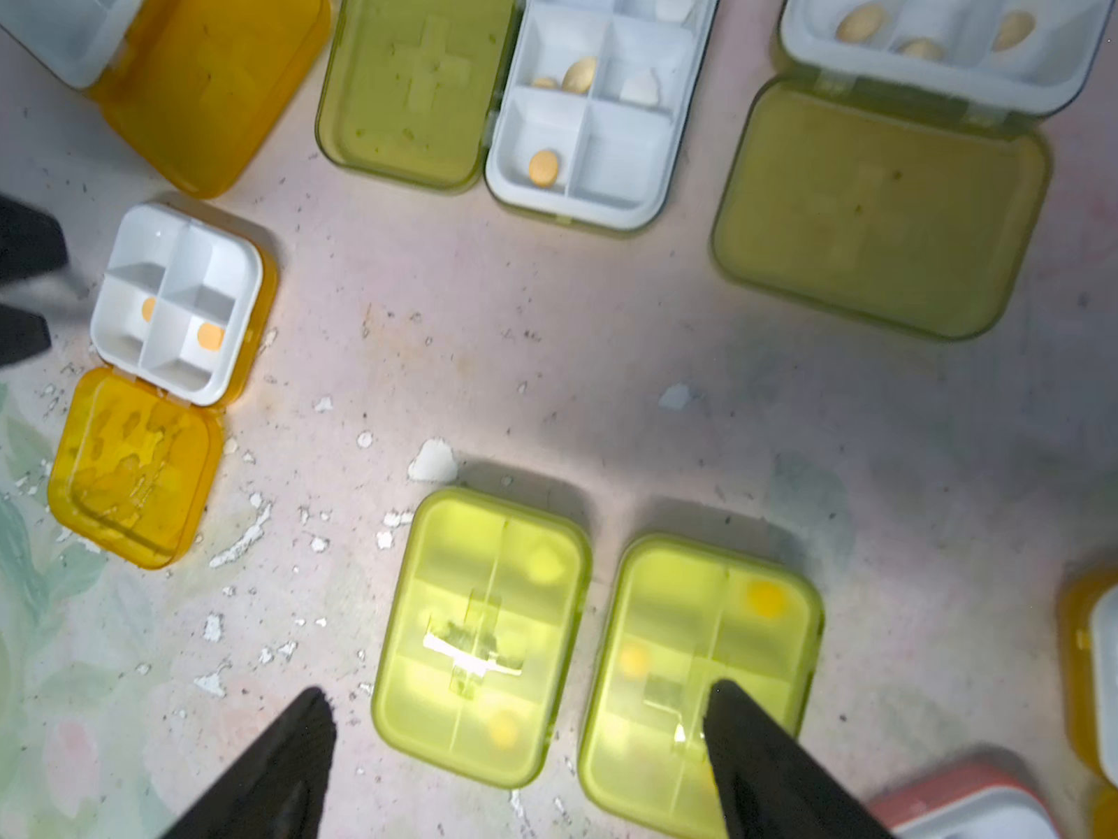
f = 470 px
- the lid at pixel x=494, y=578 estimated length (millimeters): 97
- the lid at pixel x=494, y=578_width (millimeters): 68
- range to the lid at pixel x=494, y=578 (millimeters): 175
